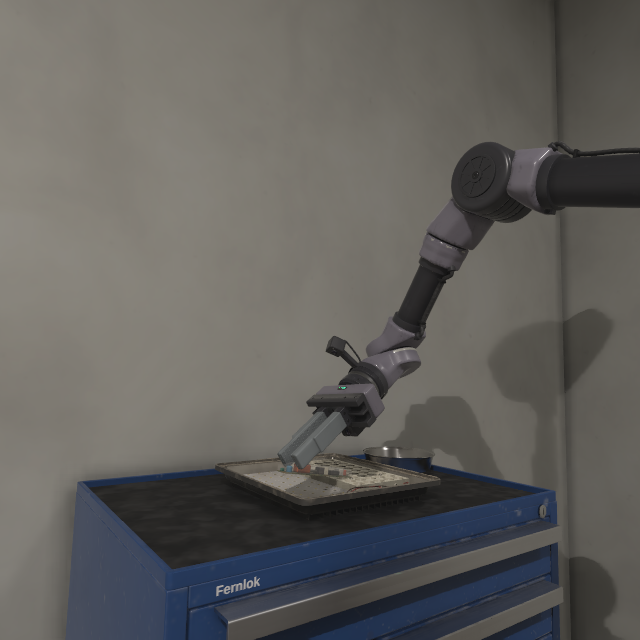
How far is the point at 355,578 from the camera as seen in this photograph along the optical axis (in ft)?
1.891

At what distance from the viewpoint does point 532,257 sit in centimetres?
173.6

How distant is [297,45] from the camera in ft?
3.968

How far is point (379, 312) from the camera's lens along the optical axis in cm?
130.2

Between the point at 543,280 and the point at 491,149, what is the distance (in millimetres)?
1225

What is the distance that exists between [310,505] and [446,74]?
1383mm

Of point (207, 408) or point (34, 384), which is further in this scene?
point (207, 408)

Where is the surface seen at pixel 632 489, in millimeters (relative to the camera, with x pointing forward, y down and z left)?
(1589, 538, -991)

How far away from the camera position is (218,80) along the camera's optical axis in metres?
1.079

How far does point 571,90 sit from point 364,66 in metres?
0.990

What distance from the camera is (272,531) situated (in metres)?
0.638

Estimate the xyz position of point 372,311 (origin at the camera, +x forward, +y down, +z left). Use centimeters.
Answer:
(128.8, -2.2, -13.5)

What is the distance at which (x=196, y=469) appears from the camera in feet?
3.245

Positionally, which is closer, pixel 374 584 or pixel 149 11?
pixel 374 584

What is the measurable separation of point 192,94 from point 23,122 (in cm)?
33.1

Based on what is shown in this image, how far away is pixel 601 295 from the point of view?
67.54 inches

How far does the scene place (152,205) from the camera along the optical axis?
3.202 feet

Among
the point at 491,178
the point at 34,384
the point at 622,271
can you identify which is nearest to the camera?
the point at 491,178

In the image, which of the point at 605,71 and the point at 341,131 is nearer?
the point at 341,131

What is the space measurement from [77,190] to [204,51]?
422 mm

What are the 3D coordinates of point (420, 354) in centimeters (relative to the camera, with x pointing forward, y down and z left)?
(137.9, 9.5, -27.7)

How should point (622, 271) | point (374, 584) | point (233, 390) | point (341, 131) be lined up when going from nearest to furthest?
point (374, 584) → point (233, 390) → point (341, 131) → point (622, 271)

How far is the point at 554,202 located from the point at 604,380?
1288 millimetres
